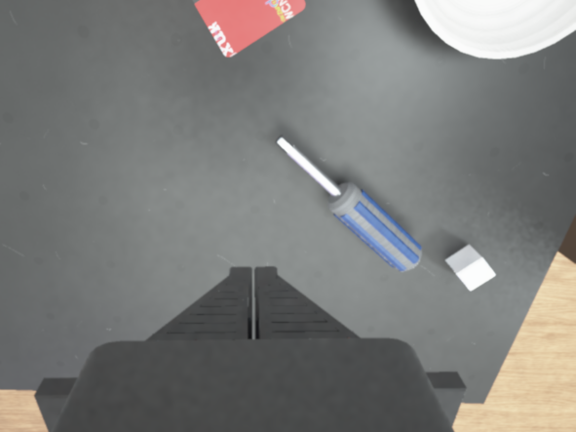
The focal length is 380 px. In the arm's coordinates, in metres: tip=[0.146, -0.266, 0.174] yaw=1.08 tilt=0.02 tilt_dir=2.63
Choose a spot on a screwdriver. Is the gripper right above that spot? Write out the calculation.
Screwdriver: at (361, 215)
Spot straight below the gripper: (253, 173)
Offset right in the image ~ 0.070 m
Offset up in the image ~ -0.019 m
Image right, in the arm's axes = (cos(yaw), sin(yaw)) = (cos(1.08), sin(1.08)) = (0.471, 0.882)
Image up, in the arm's axes = (-sin(yaw), cos(yaw)) = (-0.882, 0.471)
Move = offset right * image right + offset up * image up = 0.070 * (0.471, 0.882) + (-0.019) * (-0.882, 0.471) = (0.050, 0.053) m
New position = tip + move = (0.146, -0.266) + (0.050, 0.053) = (0.196, -0.213) m
Length of the move = sqrt(0.050**2 + 0.053**2) = 0.073 m
Lined up (within 0.02 m)? 0.073 >= 0.02, so no
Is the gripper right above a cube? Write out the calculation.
Cube: at (470, 267)
Spot straight below the gripper: (253, 173)
Offset right in the image ~ 0.157 m
Offset up in the image ~ -0.064 m
Image right, in the arm's axes = (cos(yaw), sin(yaw)) = (cos(1.08), sin(1.08)) = (0.471, 0.882)
Image up, in the arm's axes = (-sin(yaw), cos(yaw)) = (-0.882, 0.471)
Move = offset right * image right + offset up * image up = 0.157 * (0.471, 0.882) + (-0.064) * (-0.882, 0.471) = (0.130, 0.108) m
New position = tip + move = (0.146, -0.266) + (0.130, 0.108) = (0.276, -0.158) m
Length of the move = sqrt(0.130**2 + 0.108**2) = 0.169 m
Lined up (within 0.02 m)? 0.169 >= 0.02, so no
